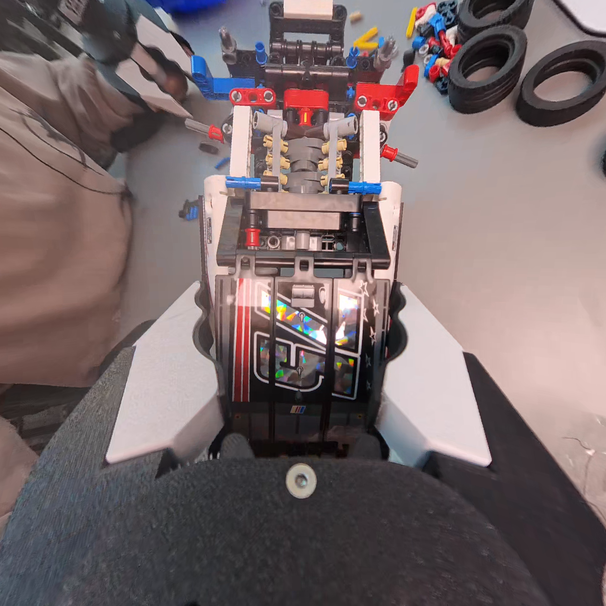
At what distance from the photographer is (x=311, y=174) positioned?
4.79 inches

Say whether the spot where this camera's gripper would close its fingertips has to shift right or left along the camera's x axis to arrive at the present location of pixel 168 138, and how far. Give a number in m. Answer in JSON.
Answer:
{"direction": "left", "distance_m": 0.221}

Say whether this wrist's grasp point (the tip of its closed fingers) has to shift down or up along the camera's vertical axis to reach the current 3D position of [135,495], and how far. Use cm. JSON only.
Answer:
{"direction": "down", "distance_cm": 5.3}

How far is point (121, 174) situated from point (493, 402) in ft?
2.13

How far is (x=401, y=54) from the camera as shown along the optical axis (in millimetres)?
223

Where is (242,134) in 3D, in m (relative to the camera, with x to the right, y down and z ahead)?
(-0.029, -0.080, 0.122)

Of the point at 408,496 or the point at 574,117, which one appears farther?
the point at 574,117

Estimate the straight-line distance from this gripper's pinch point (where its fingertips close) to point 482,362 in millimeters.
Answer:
128

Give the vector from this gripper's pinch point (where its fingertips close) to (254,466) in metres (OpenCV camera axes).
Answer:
(-0.010, 0.048, -0.101)

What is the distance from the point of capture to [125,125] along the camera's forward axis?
444mm

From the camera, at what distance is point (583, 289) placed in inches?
5.72

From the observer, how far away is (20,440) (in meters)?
0.29

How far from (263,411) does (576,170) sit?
0.745ft

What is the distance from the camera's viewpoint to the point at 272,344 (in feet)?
0.35

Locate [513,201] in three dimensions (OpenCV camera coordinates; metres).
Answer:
(0.139, -0.067, 0.168)

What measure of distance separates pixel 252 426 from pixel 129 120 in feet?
1.85

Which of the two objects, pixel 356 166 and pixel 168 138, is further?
pixel 168 138

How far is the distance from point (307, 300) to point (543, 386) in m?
0.15

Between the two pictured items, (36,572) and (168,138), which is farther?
(168,138)

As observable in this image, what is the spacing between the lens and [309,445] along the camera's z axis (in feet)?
0.38

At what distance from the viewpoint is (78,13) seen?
0.956ft

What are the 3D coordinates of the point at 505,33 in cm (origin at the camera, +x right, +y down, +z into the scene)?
(13.0, -17.3, 16.3)

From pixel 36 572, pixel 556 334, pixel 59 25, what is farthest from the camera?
pixel 59 25

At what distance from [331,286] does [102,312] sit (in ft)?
1.50

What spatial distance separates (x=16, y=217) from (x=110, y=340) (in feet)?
0.67

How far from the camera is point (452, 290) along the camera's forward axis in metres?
0.18

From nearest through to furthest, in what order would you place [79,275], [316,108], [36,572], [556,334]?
1. [36,572]
2. [316,108]
3. [556,334]
4. [79,275]
